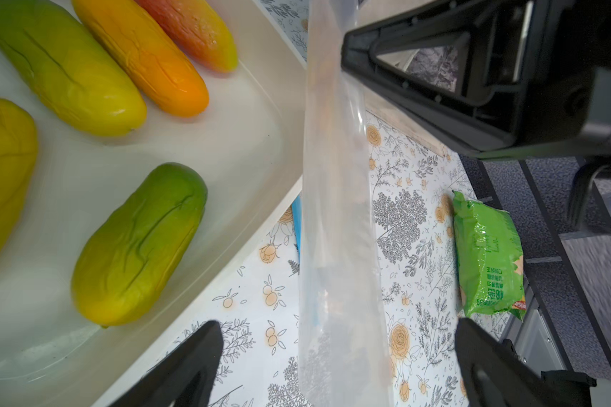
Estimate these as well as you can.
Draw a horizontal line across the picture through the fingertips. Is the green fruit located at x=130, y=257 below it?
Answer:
No
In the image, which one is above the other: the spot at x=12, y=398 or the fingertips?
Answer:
The fingertips
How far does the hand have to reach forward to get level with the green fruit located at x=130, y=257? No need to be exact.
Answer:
About 6 cm
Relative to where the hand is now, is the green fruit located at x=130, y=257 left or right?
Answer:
Left
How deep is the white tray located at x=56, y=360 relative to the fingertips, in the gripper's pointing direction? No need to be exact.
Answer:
About 4 cm
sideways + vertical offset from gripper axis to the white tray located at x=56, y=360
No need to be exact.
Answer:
19 cm left, 8 cm down
